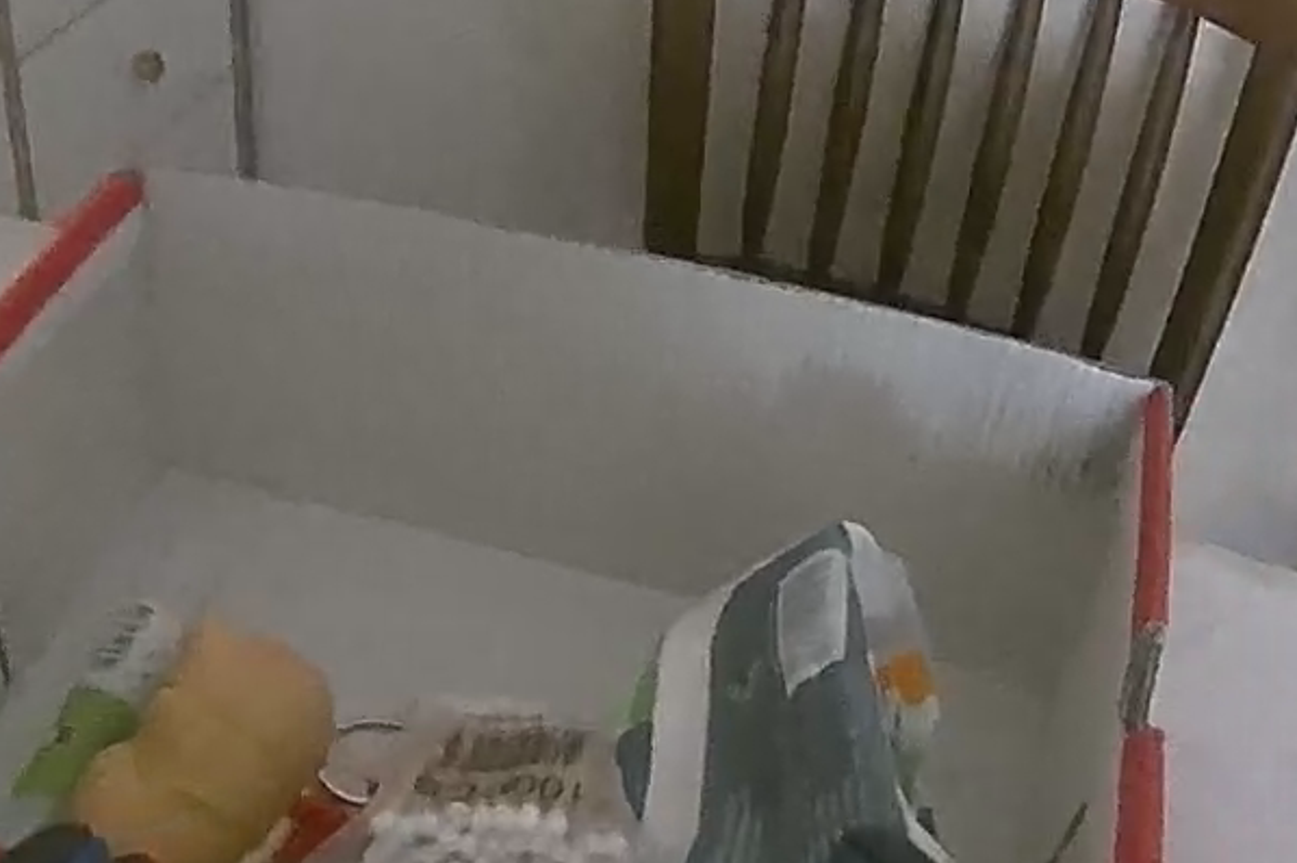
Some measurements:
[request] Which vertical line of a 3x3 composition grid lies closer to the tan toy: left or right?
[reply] Left
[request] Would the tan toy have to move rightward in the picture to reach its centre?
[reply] Yes
